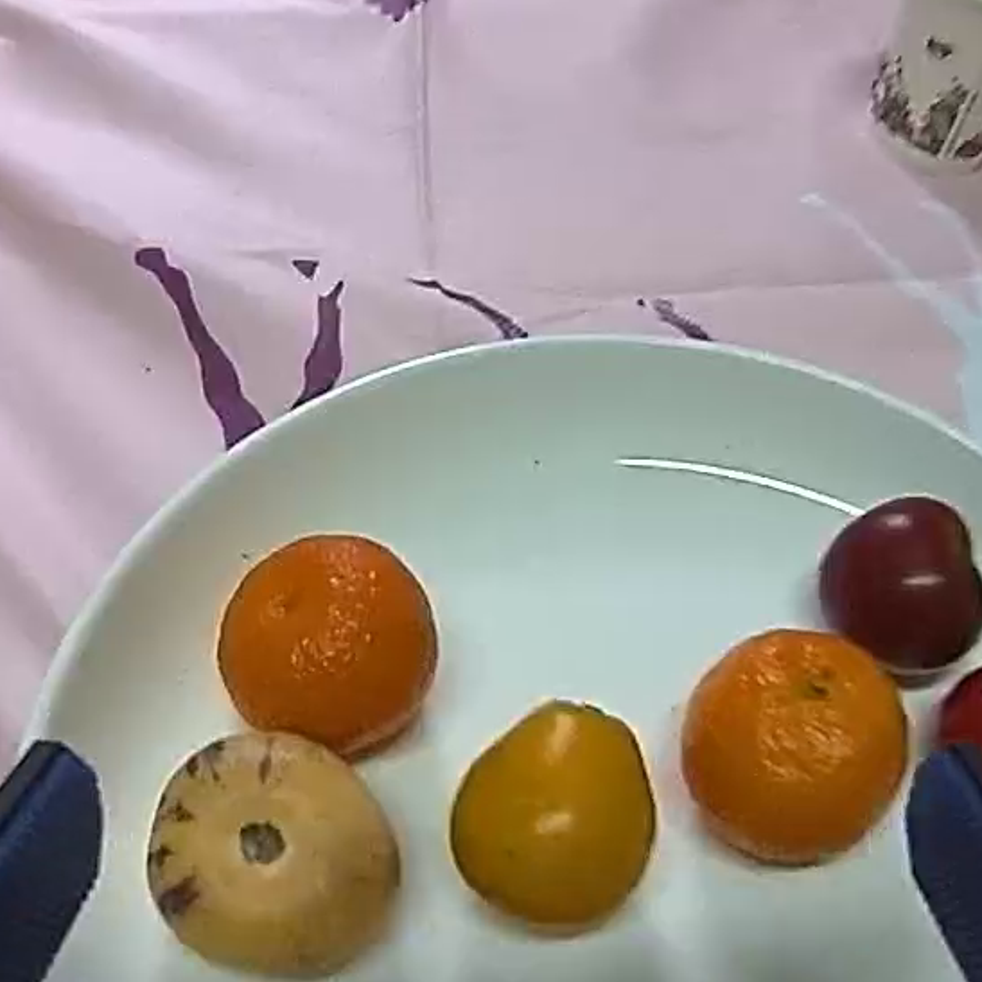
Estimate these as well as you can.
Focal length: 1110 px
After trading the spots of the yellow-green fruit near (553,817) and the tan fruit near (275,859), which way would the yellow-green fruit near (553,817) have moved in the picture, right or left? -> left
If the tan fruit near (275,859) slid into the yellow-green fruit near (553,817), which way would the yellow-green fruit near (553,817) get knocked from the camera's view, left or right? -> right
